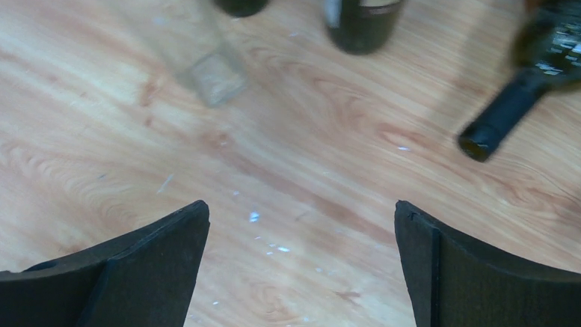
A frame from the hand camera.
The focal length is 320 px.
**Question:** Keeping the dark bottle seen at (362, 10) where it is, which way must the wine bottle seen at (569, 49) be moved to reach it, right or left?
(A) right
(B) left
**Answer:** (B) left

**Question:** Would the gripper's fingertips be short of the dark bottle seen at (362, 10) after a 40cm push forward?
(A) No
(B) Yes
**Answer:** (A) No

